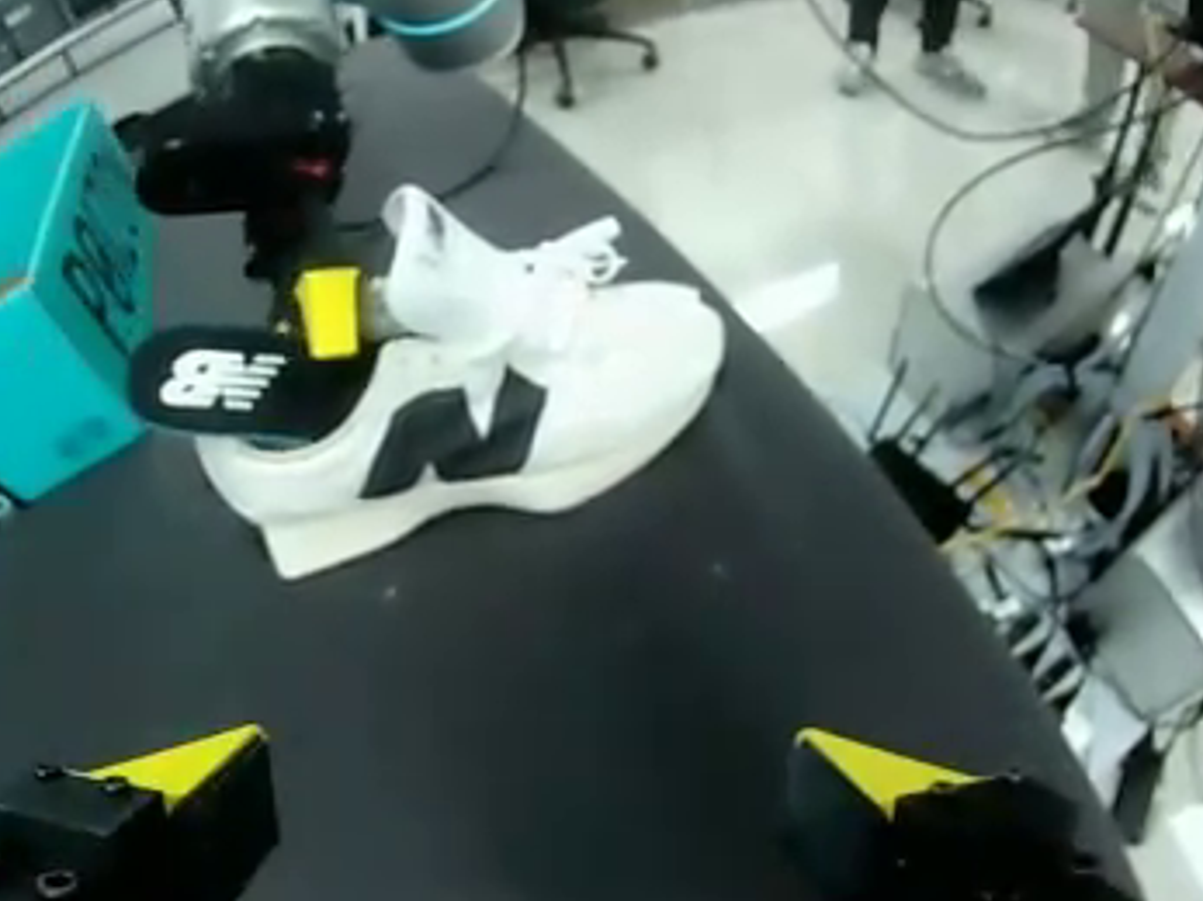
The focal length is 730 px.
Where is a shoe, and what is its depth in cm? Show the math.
Location: (539, 382)
Edges: (341, 563), (609, 222)
Apparent size = √((609 − 341)² + (563 − 222)²) = 434 px
Physical size ≈ 23.4 cm
Depth = focal length × physical size ÷ apparent size = 730 × 23.4 ÷ 434 = 39.4 cm
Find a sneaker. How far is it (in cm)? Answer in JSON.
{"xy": [937, 64], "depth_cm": 210.6}
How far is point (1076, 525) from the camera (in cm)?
89.5
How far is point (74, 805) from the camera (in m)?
0.06
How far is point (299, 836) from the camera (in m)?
0.31
